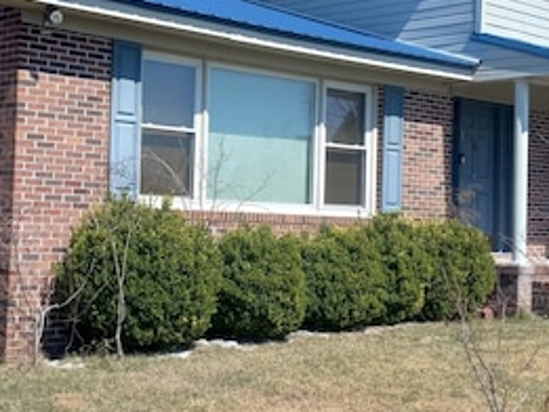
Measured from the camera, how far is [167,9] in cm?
994

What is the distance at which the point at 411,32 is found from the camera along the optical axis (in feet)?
48.7

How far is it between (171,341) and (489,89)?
6.99 m

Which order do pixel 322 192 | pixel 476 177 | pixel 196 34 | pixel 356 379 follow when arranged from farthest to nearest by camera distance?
pixel 476 177 → pixel 322 192 → pixel 196 34 → pixel 356 379

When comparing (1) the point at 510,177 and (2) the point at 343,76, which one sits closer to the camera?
(2) the point at 343,76

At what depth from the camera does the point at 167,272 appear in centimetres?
957

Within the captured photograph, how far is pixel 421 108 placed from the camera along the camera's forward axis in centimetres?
1381

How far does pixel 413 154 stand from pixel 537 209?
324 centimetres

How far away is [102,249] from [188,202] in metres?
1.76

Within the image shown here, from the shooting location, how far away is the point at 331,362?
9.54m

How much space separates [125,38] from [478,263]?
5.51 meters

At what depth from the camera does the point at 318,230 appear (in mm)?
12148

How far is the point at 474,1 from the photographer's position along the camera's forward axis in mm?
14251

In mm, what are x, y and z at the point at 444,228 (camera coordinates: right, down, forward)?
(2031, 256, 13098)

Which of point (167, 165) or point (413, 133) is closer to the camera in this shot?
point (167, 165)

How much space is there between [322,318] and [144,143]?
2721 mm

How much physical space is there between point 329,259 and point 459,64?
364 cm

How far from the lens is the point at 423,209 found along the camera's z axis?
45.3 feet

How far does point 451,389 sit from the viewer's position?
8.18m

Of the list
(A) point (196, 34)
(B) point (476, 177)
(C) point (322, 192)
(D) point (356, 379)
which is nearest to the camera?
(D) point (356, 379)

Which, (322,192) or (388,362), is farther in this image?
(322,192)

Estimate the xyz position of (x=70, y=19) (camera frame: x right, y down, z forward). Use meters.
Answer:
(-1.88, -1.72, 9.64)

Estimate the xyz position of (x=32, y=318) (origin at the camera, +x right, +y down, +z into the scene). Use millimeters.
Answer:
(-2148, 1001, 9370)
